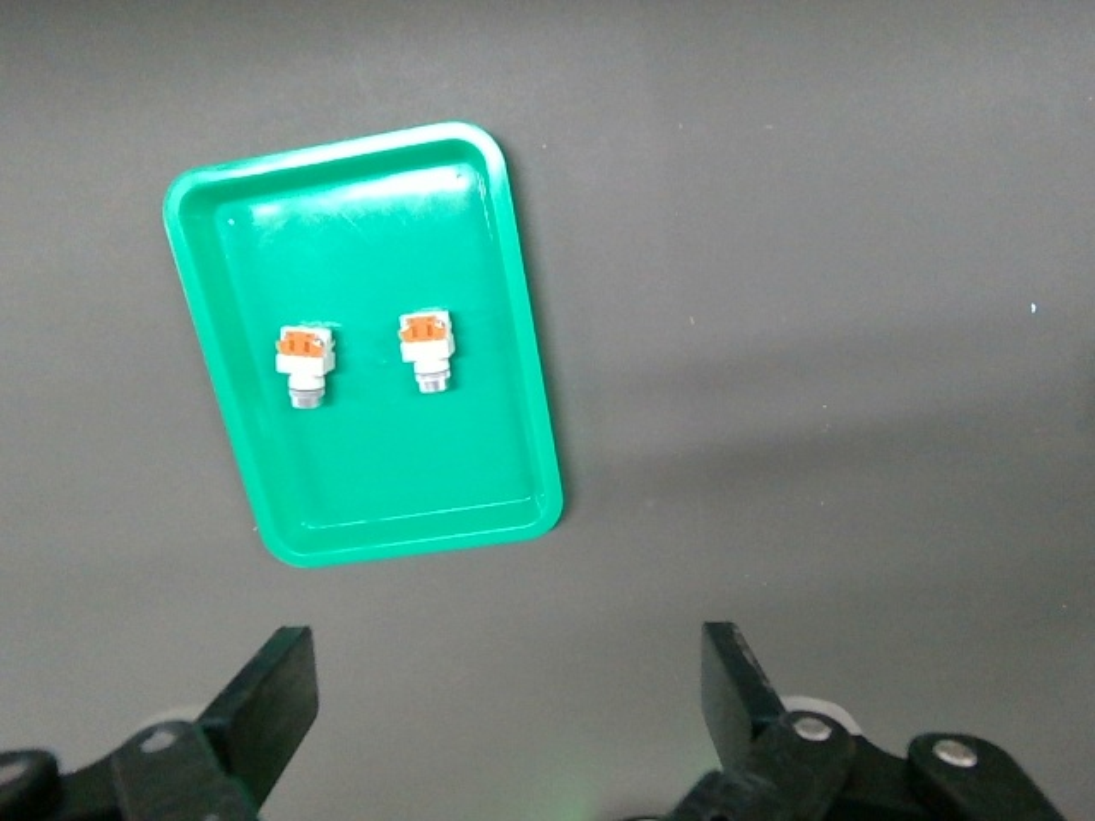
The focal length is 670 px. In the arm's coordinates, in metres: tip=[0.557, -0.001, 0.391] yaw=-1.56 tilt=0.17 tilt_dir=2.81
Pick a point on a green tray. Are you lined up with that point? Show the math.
Green tray: at (344, 238)
Where the gripper would land: (568, 373)
Error right in the picture ≈ -0.175 m
Error up in the picture ≈ 0.112 m
Picture right, in the arm's axes = (cos(yaw), sin(yaw)) = (cos(-1.56), sin(-1.56)) = (0.011, -1.000)
Picture up, in the arm's axes = (-sin(yaw), cos(yaw)) = (1.000, 0.011)
Move = error right × picture right + error up × picture up = -0.175 × (0.011, -1.000) + 0.112 × (1.000, 0.011) = (0.110, 0.176) m
New position = tip + move = (0.557, -0.001) + (0.110, 0.176) = (0.667, 0.175) m
Distance to move = √(0.110² + 0.176²) = 0.208 m
Lined up (within 0.02 m)? 0.208 ≥ 0.02, so no
